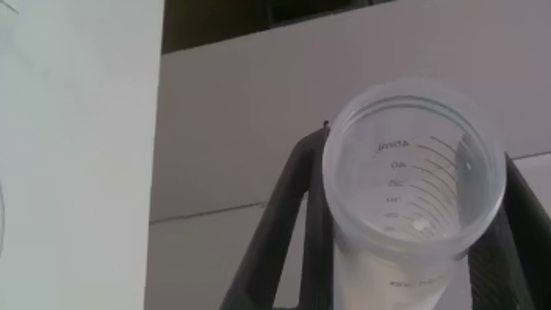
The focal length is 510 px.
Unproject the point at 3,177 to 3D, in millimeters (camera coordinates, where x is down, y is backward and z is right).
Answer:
(12, -283, -137)

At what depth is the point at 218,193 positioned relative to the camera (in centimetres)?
130.3

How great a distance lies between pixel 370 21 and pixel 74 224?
940mm

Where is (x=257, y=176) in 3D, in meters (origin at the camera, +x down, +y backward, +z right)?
(0.053, -1.270, -0.038)

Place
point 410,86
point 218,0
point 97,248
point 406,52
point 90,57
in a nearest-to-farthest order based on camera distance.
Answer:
point 410,86, point 97,248, point 90,57, point 406,52, point 218,0

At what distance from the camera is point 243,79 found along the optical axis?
4.034 feet

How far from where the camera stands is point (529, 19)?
1.038 metres

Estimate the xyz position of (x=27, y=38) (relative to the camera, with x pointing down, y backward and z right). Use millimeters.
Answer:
(-67, -321, -141)

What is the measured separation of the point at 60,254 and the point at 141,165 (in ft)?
0.354

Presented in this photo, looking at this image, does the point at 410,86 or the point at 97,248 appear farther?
the point at 97,248

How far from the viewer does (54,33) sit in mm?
344

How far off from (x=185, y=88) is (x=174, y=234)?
0.363m

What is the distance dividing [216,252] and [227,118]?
1.069 feet

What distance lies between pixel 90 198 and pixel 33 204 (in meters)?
0.044

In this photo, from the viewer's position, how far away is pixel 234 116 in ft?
4.111

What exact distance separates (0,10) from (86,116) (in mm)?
77

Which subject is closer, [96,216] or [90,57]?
[96,216]

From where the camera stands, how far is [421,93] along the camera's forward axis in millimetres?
102

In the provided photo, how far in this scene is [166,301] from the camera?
1246mm

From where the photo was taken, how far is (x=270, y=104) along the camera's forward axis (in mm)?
1225

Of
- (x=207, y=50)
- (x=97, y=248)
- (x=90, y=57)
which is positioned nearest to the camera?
(x=97, y=248)

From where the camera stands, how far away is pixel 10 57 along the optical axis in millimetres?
305

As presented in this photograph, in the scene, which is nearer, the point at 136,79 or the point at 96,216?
the point at 96,216
